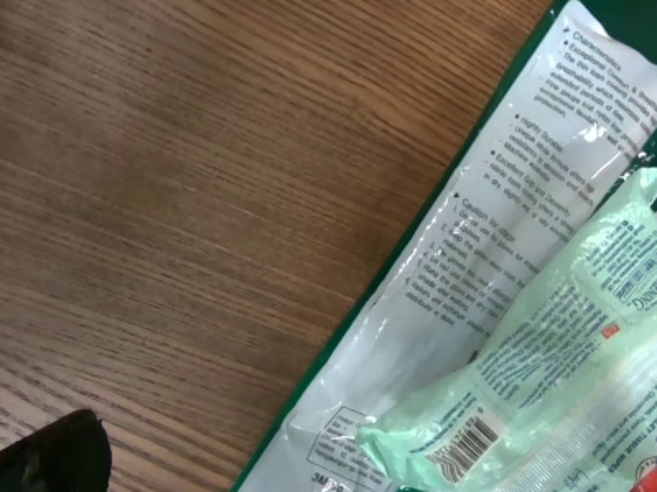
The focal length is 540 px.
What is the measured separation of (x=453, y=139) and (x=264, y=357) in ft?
0.337

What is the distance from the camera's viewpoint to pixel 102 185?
18.5cm

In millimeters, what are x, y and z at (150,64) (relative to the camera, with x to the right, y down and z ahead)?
(-58, -60, 183)

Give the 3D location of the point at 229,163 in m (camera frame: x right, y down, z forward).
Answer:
(-0.033, -0.028, 0.186)

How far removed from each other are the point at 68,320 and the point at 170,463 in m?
0.061

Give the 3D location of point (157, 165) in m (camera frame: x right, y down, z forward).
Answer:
(-0.056, -0.027, 0.186)

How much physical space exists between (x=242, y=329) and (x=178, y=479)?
0.192 feet

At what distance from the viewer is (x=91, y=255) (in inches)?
7.37

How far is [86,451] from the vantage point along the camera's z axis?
0.302 feet

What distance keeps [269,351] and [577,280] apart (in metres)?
0.106

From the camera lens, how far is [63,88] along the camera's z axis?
0.598ft

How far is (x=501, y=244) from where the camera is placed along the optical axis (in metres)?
0.183

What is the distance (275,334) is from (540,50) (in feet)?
0.444

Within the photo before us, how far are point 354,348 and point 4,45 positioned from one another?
0.490ft

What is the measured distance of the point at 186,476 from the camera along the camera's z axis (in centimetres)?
19.5

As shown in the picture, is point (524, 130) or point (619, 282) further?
point (524, 130)

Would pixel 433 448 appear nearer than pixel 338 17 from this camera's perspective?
Yes

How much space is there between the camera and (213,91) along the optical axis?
0.184 meters

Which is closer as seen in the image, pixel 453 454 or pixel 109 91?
pixel 453 454

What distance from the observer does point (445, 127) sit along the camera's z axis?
0.188 metres

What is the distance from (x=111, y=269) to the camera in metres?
0.188
